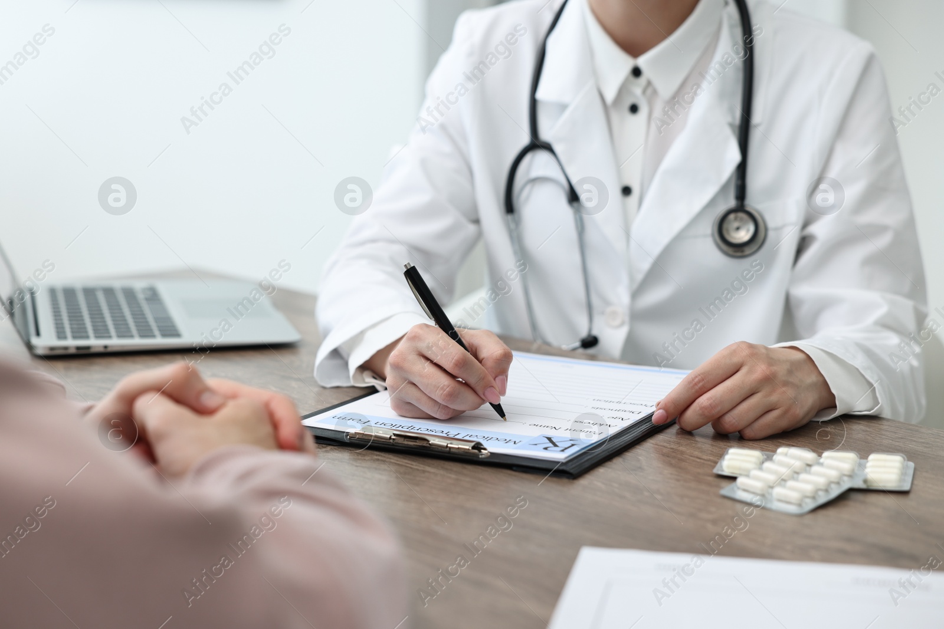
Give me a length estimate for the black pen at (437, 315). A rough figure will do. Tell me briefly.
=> Maybe 6 inches.
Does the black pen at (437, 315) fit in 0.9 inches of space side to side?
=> Yes
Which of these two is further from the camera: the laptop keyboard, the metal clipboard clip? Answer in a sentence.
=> That's the laptop keyboard.
